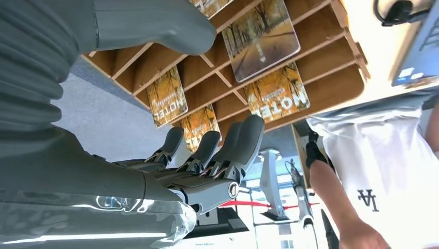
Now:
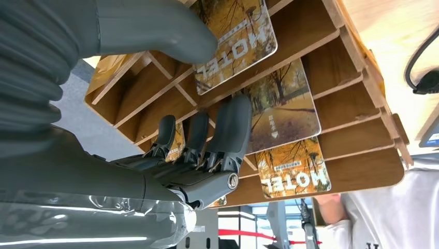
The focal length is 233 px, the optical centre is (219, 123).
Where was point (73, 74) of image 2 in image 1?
hidden
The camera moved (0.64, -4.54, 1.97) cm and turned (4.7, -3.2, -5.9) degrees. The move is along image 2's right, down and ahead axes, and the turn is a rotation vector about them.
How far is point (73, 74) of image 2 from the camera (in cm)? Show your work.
Match in image 1: hidden, so can't triangulate
Depth by eye ≈ 145.5 cm
